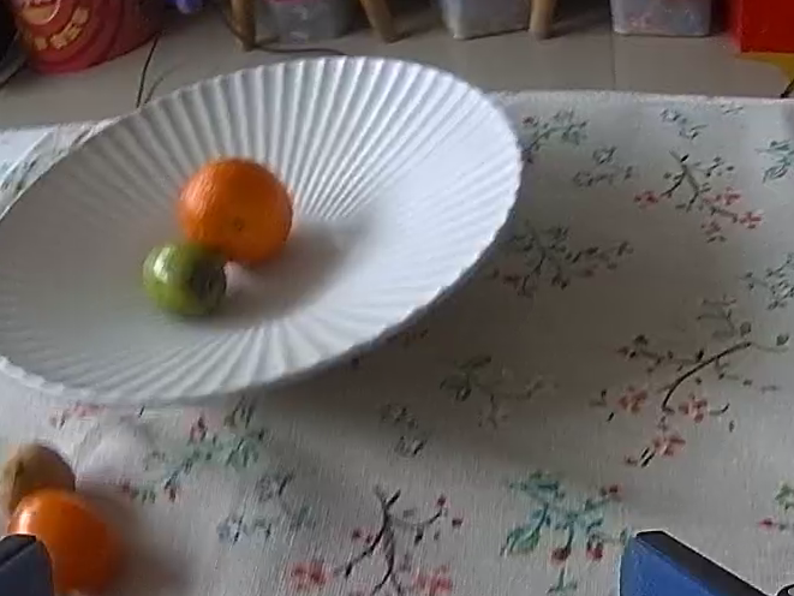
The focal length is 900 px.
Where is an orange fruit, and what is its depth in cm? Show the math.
Location: (233, 208)
Edge pixels: (186, 183), (290, 233)
Apparent span = √((290 - 186)² + (233 - 183)²) = 115 px
Real span ≈ 4.4 cm
Depth = focal length × real span / apparent span = 900 × 4.4 / 115 = 34.4 cm
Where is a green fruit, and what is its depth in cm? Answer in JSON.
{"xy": [186, 279], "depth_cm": 31.9}
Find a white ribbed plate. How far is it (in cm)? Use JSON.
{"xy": [400, 165], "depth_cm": 35.0}
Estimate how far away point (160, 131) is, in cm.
39.6
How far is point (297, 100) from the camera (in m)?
0.39
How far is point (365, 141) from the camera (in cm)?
36.9
